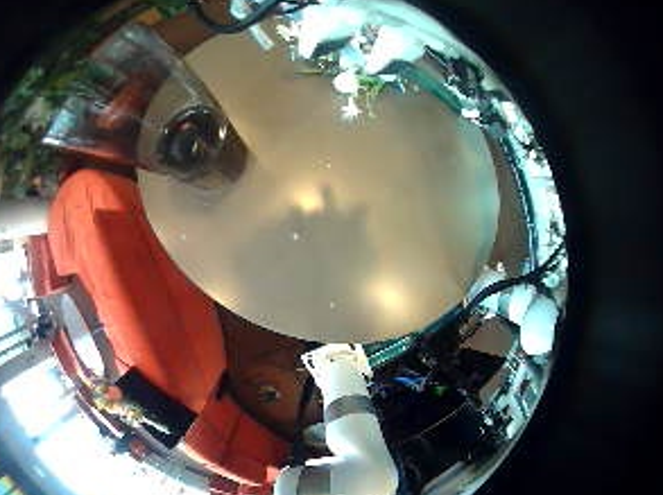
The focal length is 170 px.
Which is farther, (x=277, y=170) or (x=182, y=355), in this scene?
(x=182, y=355)

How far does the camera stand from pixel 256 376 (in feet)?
3.15

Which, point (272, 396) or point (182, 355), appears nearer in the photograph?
point (182, 355)

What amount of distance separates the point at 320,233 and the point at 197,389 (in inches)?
36.71

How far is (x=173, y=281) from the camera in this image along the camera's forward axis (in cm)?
54.8

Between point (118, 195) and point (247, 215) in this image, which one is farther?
point (118, 195)

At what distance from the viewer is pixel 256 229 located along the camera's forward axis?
248 millimetres

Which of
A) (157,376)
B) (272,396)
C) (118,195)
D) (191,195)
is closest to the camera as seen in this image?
(191,195)

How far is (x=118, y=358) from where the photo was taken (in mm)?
334

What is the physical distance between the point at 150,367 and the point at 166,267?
0.48 metres

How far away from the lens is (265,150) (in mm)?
247

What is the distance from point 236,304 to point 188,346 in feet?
2.16

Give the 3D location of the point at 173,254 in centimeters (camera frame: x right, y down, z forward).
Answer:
(-27.9, 0.3, 21.5)

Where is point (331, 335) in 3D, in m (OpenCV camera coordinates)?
(0.008, 0.153, 0.281)

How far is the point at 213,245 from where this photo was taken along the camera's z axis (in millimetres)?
233

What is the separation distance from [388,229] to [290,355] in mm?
1099

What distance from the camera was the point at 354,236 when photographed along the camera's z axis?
0.28m

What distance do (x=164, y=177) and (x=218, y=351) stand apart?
1099mm

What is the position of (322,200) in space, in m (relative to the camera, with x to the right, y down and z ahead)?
(-0.011, -0.074, 0.269)

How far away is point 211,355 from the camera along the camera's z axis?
0.70 metres

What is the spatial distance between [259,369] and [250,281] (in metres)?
1.15

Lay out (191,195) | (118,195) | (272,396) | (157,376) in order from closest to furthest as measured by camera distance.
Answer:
(191,195) → (157,376) → (118,195) → (272,396)

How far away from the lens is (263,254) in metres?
0.25
